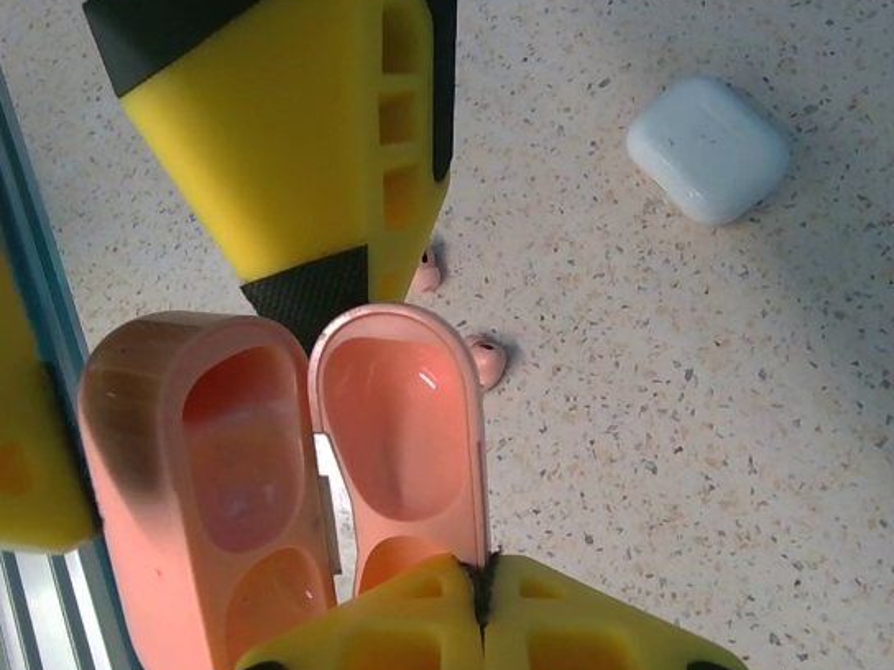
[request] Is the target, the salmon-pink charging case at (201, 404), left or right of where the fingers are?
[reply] left
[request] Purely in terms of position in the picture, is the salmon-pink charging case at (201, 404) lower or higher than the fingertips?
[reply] higher
